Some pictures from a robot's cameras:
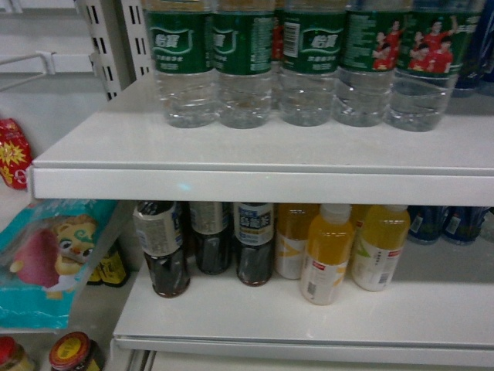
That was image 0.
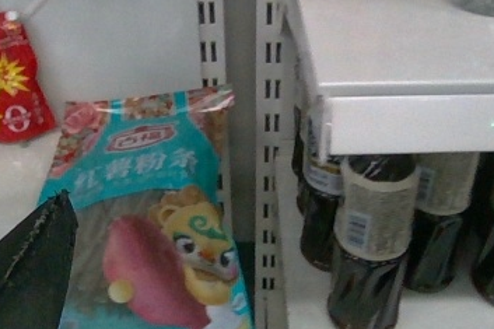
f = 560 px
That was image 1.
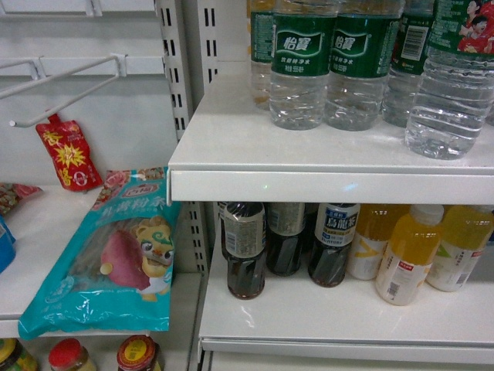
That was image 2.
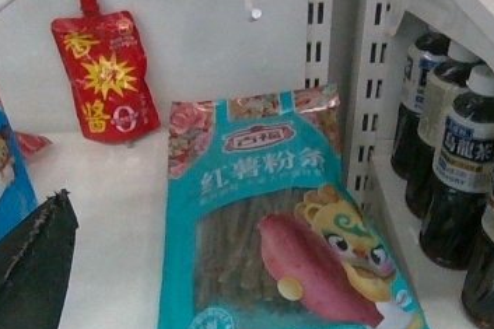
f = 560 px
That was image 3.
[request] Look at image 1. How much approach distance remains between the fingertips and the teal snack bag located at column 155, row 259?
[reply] 23.8 cm
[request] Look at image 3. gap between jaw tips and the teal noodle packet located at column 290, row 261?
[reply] 35.8 cm
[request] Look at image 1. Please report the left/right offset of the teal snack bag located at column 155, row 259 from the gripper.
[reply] 8.2 cm to the left
